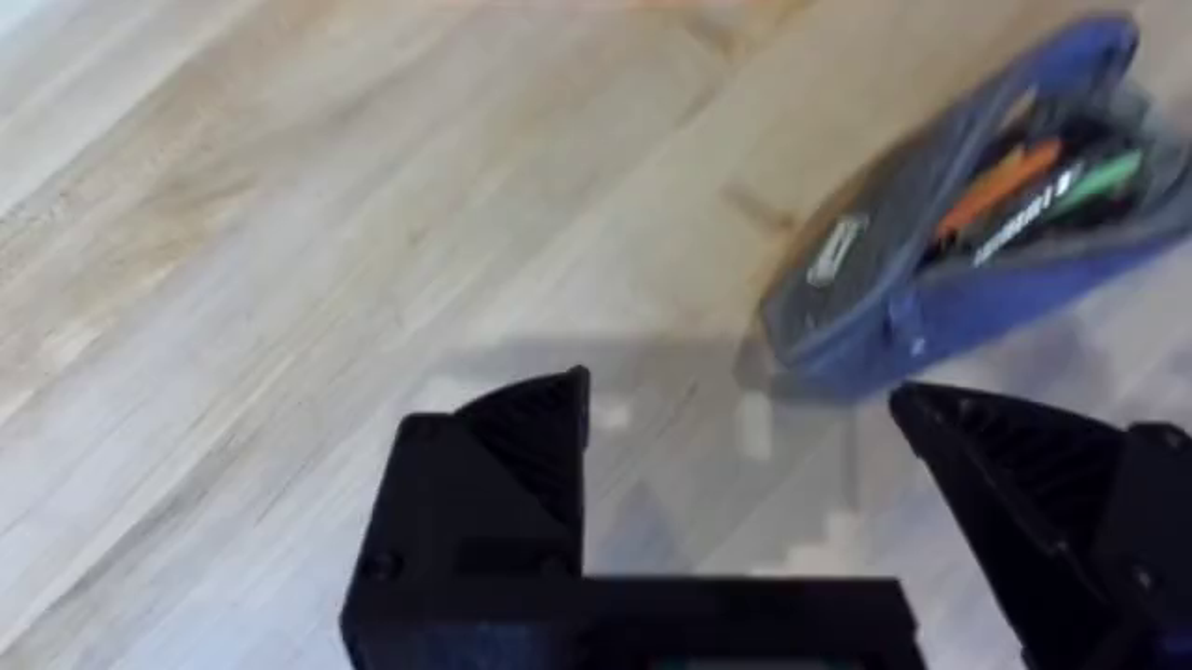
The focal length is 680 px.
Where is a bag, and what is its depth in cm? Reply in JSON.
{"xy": [894, 280], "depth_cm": 29.3}
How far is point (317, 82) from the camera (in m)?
0.393
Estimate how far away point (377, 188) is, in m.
0.384
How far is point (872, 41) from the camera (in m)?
0.394
